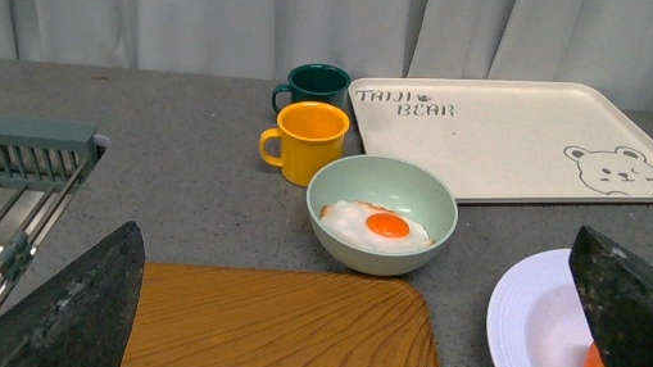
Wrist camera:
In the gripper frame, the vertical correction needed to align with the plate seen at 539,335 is 25.9 cm down.
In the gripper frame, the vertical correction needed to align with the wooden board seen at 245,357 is 25.0 cm down.
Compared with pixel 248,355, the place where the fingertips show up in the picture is higher.
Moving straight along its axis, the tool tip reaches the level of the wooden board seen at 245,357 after 16.6 cm.
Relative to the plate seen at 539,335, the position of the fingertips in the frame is higher.
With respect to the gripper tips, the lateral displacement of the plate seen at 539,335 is 17.3 cm to the right.
